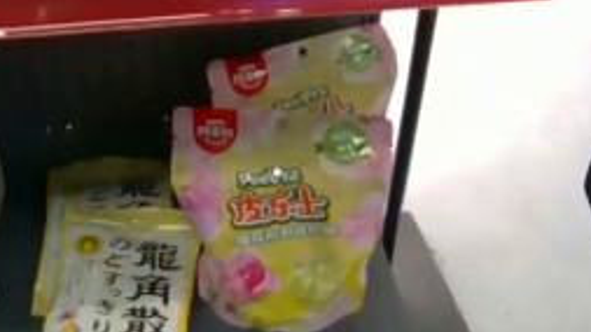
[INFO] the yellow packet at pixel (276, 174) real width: 16 cm
